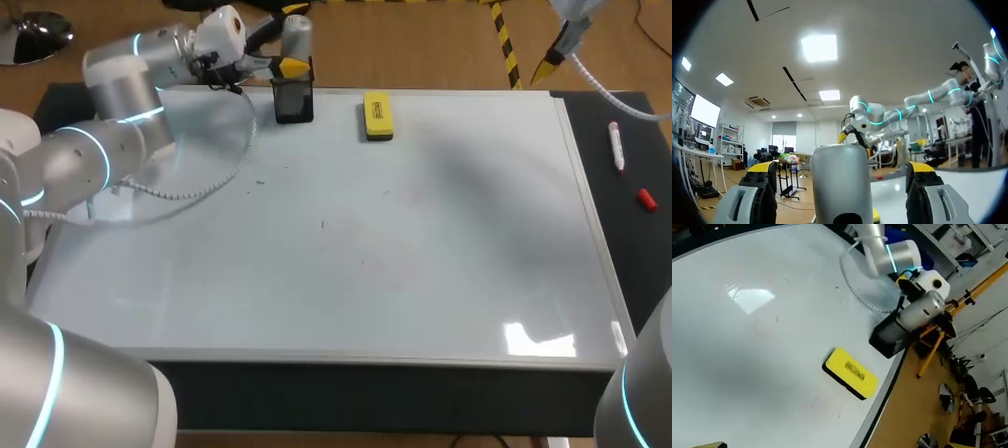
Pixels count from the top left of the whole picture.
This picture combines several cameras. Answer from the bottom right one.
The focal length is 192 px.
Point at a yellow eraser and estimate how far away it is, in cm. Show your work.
Pixel: (850, 372)
Edge pixels: (828, 354), (874, 393)
Span in the image = sqrt((874 - 828)^2 + (393 - 354)^2) = 60 px
True span ≈ 11.6 cm
Distance from the camera = focal length * true span / span in the image = 192 * 11.6 / 60 = 37.1 cm
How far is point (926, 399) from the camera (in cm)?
176.6
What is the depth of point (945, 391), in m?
2.00
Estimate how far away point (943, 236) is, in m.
1.28
